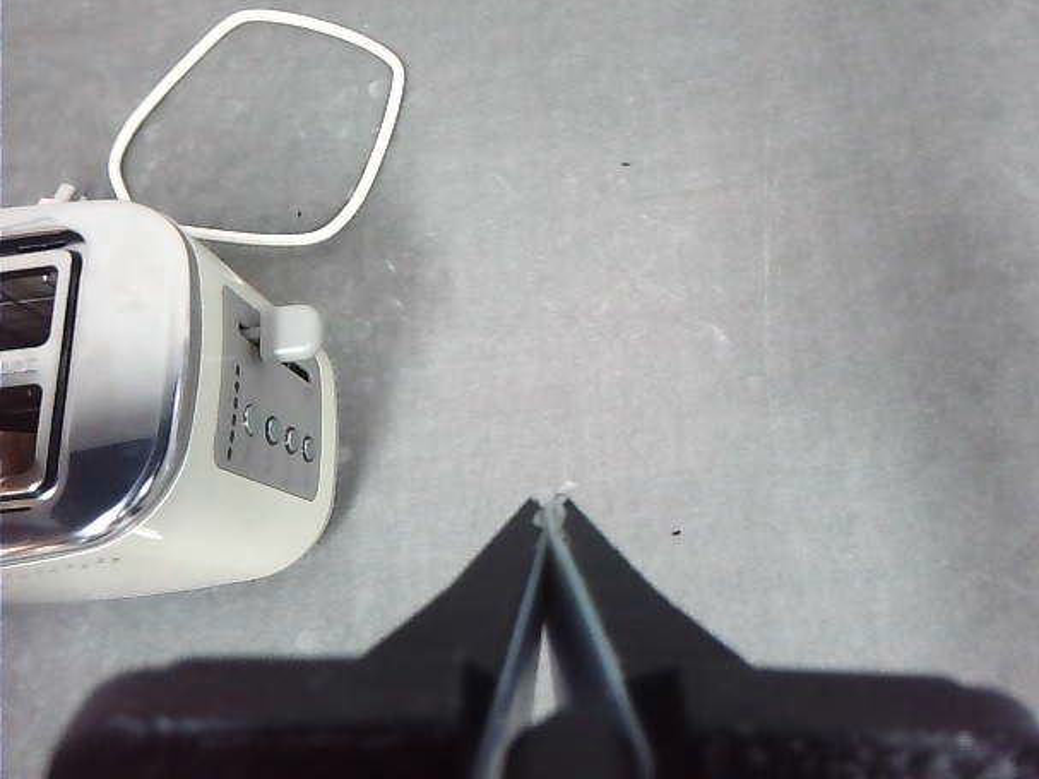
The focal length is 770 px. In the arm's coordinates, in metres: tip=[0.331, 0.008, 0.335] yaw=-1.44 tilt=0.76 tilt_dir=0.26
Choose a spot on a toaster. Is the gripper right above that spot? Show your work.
Toaster: pixel (156, 420)
Spot straight below the gripper: (624, 624)
Offset right in the image ≈ -0.172 m
Offset up in the image ≈ 0.065 m
Image right, in the arm's axes = (cos(yaw), sin(yaw)) = (cos(-1.44), sin(-1.44)) = (0.130, -0.991)
Image up, in the arm's axes = (-sin(yaw), cos(yaw)) = (0.991, 0.130)
Move = offset right × image right + offset up × image up = -0.172 × (0.130, -0.991) + 0.065 × (0.991, 0.130) = (0.042, 0.179) m
New position = tip + move = (0.331, 0.008) + (0.042, 0.179) = (0.373, 0.187) m
Length of the move = √(0.042² + 0.179²) = 0.184 m
Lined up (within 0.02 m)? 0.184 ≥ 0.02, so no
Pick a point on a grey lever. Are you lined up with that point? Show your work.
Grey lever: pixel (286, 329)
Spot straight below the gripper: (624, 624)
Offset right in the image ≈ -0.147 m
Offset up in the image ≈ 0.120 m
Image right, in the arm's axes = (cos(yaw), sin(yaw)) = (cos(-1.44), sin(-1.44)) = (0.130, -0.991)
Image up, in the arm's axes = (-sin(yaw), cos(yaw)) = (0.991, 0.130)
Move = offset right × image right + offset up × image up = -0.147 × (0.130, -0.991) + 0.120 × (0.991, 0.130) = (0.100, 0.161) m
New position = tip + move = (0.331, 0.008) + (0.100, 0.161) = (0.431, 0.169) m
Length of the move = √(0.100² + 0.161²) = 0.190 m
Lined up (within 0.02 m)? 0.190 ≥ 0.02, so no
